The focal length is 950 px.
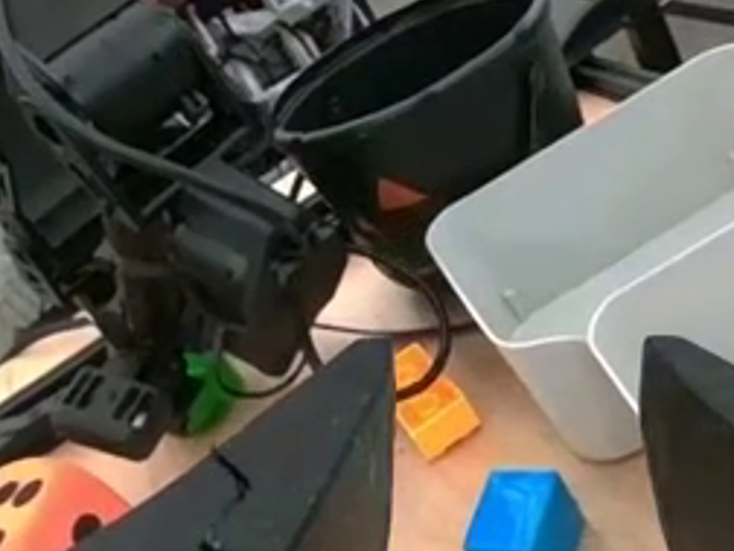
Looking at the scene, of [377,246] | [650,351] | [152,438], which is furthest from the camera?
[377,246]

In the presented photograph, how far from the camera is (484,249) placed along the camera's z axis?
0.489m

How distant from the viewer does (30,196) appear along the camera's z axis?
0.586 metres

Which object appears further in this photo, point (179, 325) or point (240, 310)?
point (179, 325)

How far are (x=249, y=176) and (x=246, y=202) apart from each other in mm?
19

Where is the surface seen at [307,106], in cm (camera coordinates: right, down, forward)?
(-3.8, -11.1, 61.4)

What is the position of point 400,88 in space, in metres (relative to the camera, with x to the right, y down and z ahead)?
(0.024, -0.129, 0.642)

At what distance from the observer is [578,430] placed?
39.4 cm

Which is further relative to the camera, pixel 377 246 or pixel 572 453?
pixel 377 246

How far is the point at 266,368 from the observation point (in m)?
0.504

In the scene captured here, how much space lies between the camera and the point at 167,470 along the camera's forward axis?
1.893 feet

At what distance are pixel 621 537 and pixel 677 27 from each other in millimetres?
2532

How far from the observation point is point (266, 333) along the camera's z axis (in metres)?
0.456

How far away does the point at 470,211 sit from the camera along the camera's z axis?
479mm

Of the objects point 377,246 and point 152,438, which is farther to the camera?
point 377,246

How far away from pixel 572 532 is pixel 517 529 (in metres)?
0.029

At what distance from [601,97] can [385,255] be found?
0.231m

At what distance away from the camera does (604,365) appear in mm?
333

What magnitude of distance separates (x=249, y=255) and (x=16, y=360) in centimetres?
45.7

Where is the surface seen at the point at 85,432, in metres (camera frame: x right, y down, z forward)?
(-0.142, 0.079, 0.492)

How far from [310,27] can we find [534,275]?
188.6cm

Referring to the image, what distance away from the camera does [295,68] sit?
90.57 inches

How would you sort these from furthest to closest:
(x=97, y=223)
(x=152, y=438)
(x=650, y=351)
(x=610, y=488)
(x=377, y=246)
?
(x=97, y=223) > (x=377, y=246) > (x=152, y=438) > (x=610, y=488) > (x=650, y=351)
